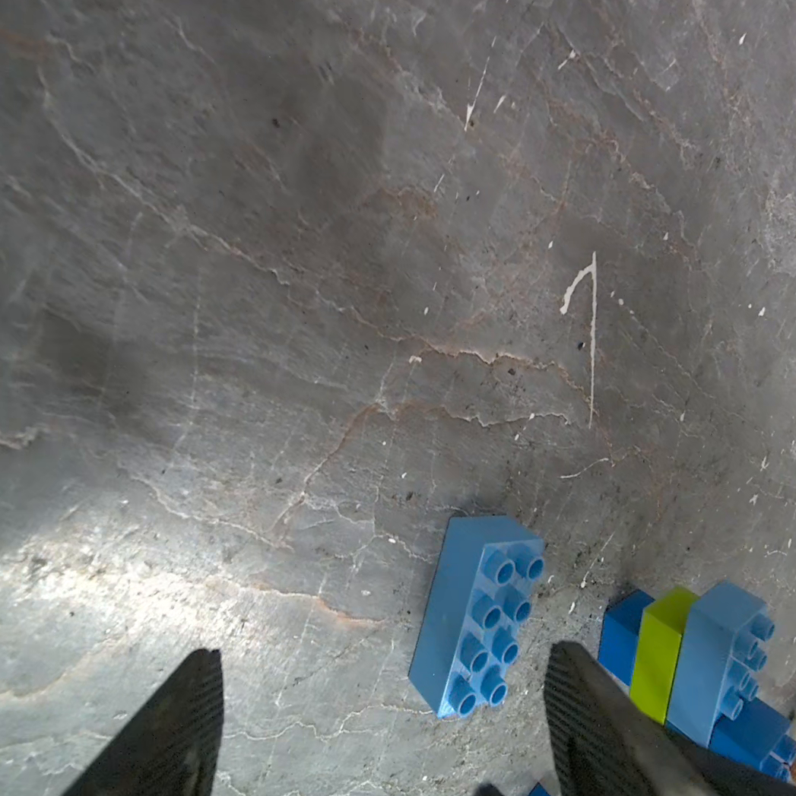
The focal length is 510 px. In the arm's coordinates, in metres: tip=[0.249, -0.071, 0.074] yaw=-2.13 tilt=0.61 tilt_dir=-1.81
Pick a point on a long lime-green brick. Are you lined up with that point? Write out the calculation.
Long lime-green brick: at (657, 650)
Where the gripper would land if it went straight down: (261, 526)
Error right in the image ≈ 0.179 m
Error up in the image ≈ -0.106 m
Image right, in the arm's axes = (cos(yaw), sin(yaw)) = (cos(-2.13), sin(-2.13)) = (-0.531, -0.848)
Image up, in the arm's axes = (-sin(yaw), cos(yaw)) = (0.848, -0.531)
Move = error right × image right + error up × image up = 0.179 × (-0.531, -0.848) + (-0.106) × (0.848, -0.531) = (-0.185, -0.096) m
Goal = tip + move = (0.249, -0.071) + (-0.185, -0.096) = (0.064, -0.167) m
Distance to move = √((-0.185)² + (-0.096)²) = 0.208 m
Lined up (within 0.02 m)? 0.208 ≥ 0.02, so no
